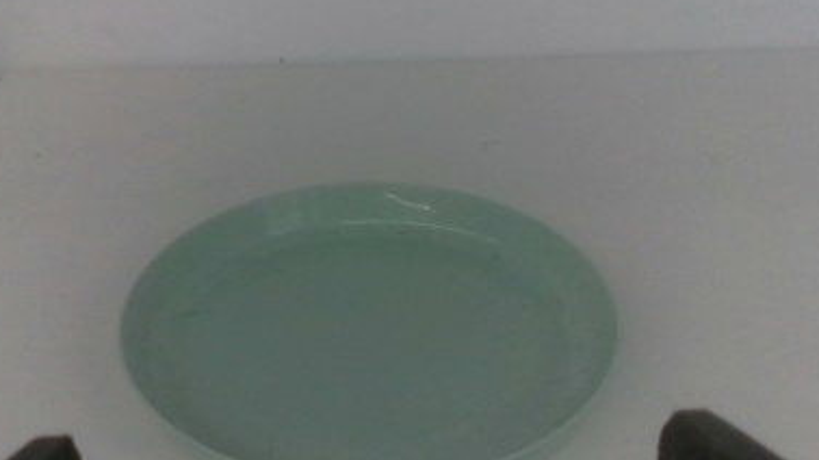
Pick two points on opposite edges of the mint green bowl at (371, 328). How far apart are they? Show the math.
True span ~ 18.3 cm
Opposite edges: (122, 345), (614, 345)
Apparent span = 614 - 122 = 492 px
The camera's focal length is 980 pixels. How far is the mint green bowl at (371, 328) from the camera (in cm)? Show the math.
Distance from the camera = focal length * true span / apparent span = 980 * 18.3 / 492 = 36.5 cm
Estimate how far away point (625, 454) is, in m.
0.33
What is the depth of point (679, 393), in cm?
35.4
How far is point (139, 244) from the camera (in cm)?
45.3
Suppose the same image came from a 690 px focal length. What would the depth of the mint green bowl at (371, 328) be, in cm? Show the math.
Distance from the camera = focal length * true span / apparent span = 690 * 18.3 / 492 = 25.7 cm
